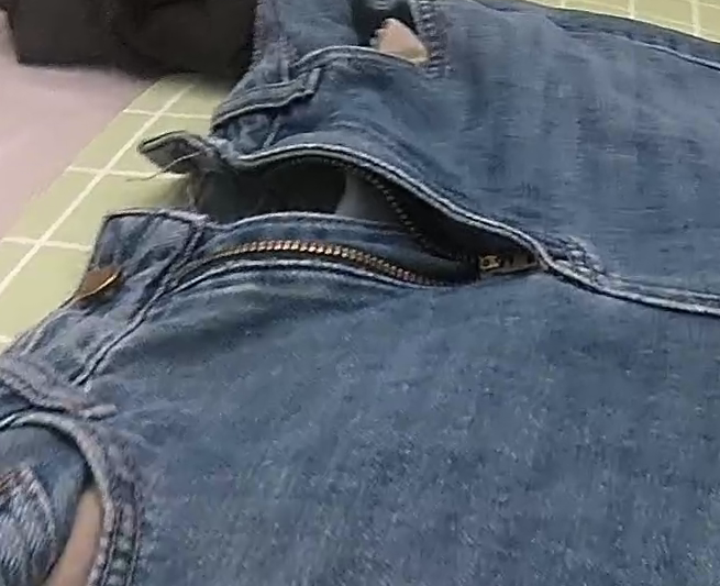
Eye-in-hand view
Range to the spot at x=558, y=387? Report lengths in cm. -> 19.9 cm
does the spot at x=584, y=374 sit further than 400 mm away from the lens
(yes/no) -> no
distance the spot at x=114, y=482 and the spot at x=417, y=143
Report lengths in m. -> 0.162 m
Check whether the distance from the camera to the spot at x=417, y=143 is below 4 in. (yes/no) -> no
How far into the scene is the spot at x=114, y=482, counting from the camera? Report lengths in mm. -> 175 mm
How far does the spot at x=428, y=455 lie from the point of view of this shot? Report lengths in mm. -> 184 mm
